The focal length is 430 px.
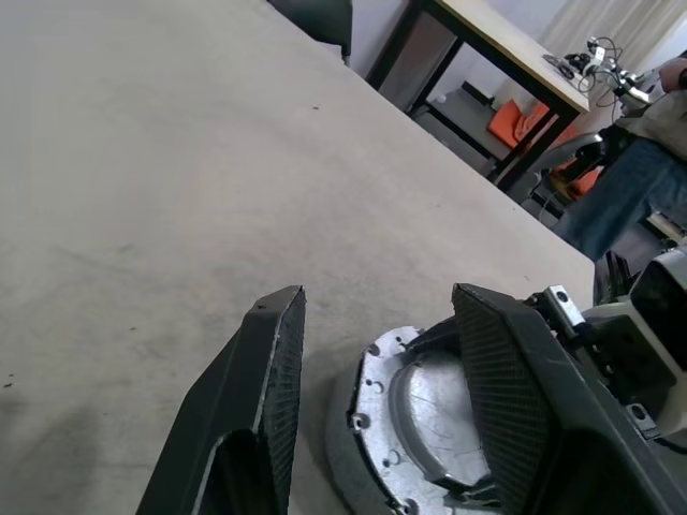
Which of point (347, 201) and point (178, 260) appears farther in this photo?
point (347, 201)

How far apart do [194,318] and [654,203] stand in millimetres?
1710

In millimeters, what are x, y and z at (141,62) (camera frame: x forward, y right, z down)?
(311, -150, -150)

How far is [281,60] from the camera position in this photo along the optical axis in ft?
1.460

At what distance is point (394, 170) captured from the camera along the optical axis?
1.332 ft

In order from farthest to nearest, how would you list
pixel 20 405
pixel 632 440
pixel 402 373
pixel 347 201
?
1. pixel 347 201
2. pixel 402 373
3. pixel 20 405
4. pixel 632 440

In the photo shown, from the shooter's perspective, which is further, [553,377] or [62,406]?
[62,406]

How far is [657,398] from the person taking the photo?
185mm

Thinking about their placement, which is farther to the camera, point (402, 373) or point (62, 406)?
point (402, 373)

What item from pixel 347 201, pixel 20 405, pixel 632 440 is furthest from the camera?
pixel 347 201

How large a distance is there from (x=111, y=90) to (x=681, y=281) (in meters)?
0.325

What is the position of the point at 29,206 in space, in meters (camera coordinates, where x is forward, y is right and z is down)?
(0.193, -0.144, -0.026)

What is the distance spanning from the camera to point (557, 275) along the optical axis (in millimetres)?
438

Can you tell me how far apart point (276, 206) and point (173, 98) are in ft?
0.378

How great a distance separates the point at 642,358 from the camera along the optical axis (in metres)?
0.187

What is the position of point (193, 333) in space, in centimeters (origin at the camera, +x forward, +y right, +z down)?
(19.3, -6.8, 3.2)

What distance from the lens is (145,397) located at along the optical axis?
0.165 m

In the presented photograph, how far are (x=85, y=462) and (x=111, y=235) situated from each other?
105 mm

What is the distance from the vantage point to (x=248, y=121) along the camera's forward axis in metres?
0.334

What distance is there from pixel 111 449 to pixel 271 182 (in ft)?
0.638

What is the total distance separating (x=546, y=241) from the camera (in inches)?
19.04

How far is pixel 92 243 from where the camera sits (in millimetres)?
197

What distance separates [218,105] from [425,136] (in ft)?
0.878
